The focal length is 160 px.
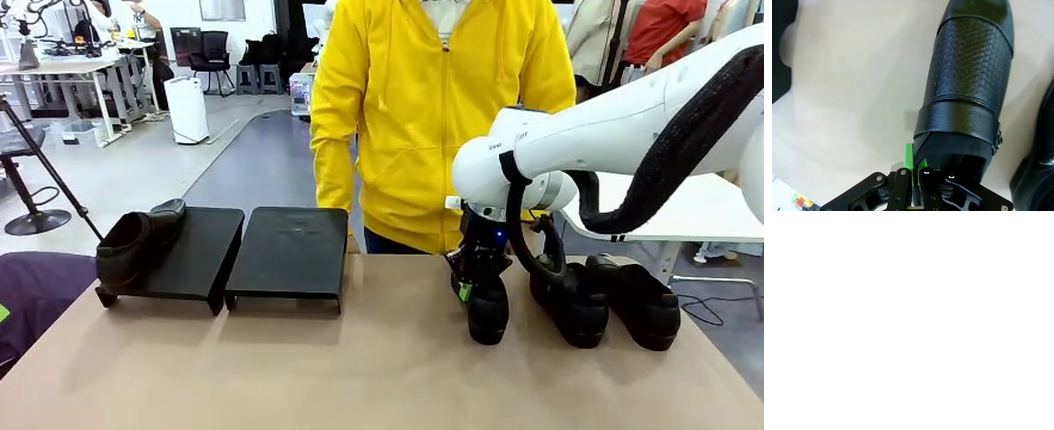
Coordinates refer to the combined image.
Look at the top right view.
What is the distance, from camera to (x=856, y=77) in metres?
0.197

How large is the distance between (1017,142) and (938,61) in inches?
6.82

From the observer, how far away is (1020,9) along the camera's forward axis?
0.131 metres

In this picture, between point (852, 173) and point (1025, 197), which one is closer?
point (1025, 197)

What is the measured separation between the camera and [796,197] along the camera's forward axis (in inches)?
22.08

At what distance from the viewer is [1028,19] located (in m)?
0.133

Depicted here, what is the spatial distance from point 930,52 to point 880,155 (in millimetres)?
164

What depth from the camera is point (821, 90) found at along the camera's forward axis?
21.4cm

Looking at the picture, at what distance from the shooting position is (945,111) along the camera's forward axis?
0.325ft

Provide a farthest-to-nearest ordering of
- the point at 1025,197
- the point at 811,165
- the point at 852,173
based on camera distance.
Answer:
the point at 811,165
the point at 852,173
the point at 1025,197

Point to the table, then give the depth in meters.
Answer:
(852, 88), 0.204 meters

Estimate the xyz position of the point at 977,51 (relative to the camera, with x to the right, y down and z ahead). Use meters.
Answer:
(0.048, -0.043, 0.108)

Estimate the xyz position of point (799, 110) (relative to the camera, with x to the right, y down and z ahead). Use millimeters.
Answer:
(-205, 3, 238)

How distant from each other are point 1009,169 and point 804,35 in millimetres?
383

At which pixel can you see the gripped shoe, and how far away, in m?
(970,74), 0.107 m

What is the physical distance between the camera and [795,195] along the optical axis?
0.559 m

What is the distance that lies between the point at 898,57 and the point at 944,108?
106 mm

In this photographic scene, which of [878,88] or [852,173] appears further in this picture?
[852,173]

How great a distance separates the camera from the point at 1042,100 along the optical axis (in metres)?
0.164
